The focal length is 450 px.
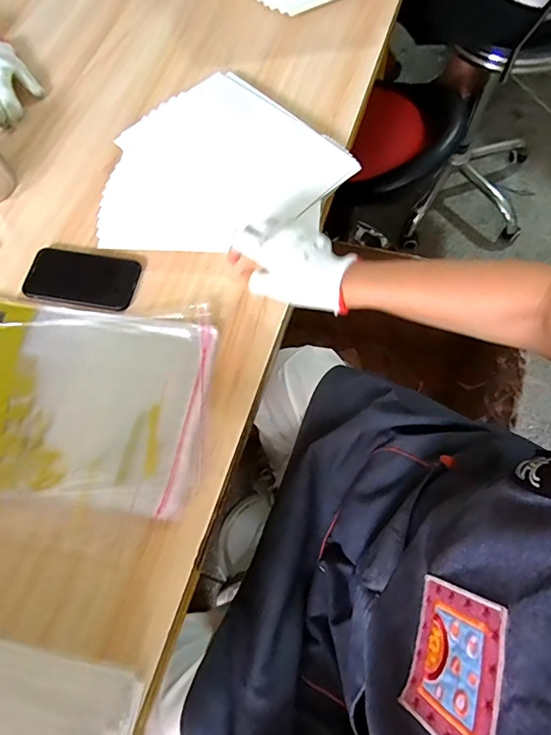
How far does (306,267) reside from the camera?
1.531 feet

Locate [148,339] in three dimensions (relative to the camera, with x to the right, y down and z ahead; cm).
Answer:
(-15.9, -3.5, 55.5)

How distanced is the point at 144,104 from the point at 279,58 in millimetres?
230

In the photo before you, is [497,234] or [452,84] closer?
[452,84]

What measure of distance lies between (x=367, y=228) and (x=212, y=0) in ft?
3.44

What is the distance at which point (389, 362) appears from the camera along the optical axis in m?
1.36

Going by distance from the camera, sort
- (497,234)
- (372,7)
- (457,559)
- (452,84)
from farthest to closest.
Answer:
(497,234)
(452,84)
(372,7)
(457,559)

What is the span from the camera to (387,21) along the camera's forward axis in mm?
739

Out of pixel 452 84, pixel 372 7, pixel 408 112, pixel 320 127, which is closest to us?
pixel 320 127

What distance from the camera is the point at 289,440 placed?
690 mm

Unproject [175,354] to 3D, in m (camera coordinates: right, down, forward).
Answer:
(-0.123, -0.016, 0.550)

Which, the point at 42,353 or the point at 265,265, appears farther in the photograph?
the point at 42,353

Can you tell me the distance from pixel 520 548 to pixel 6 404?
555 millimetres

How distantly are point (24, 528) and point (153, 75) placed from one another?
27.33 inches

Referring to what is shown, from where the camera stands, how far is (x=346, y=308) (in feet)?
1.51

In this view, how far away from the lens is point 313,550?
22.36 inches

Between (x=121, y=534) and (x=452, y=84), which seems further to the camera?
(x=452, y=84)

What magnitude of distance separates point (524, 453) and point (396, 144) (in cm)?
85.8

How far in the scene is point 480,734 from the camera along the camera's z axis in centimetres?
22.7

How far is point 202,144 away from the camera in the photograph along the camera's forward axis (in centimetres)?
64.9

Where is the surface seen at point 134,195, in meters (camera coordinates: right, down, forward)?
(-0.200, -0.245, 0.632)

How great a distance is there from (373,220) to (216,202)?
107.5 centimetres

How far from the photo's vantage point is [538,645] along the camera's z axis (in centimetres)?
21.5
